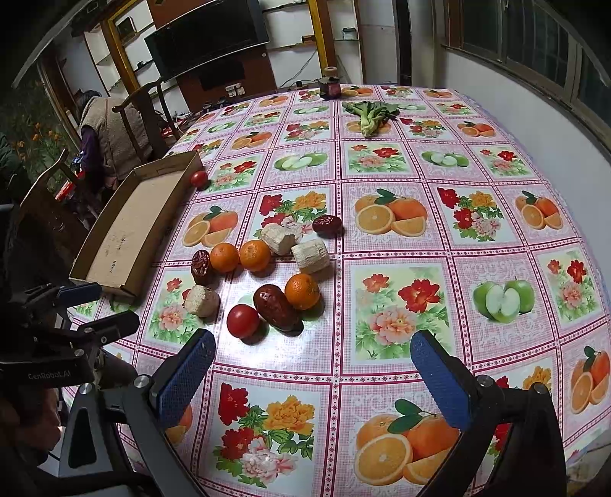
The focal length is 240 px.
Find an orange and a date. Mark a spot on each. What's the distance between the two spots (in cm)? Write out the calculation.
Orange: pixel (302, 291), depth ~ 20.5 cm
Date: pixel (276, 307), depth ~ 20.4 cm
Offset in the image plane ~ 2.7 cm
Depth offset = 20.5 - 20.4 = 0.1 cm
Distance = sqrt(offset in the image plane**2 + depth offset**2) = sqrt(2.7**2 + 0.1**2) = 2.7 cm
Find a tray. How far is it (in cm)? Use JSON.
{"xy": [130, 226], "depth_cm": 34.8}
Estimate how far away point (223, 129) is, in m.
0.519
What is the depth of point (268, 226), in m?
0.255
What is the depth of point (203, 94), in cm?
194.7
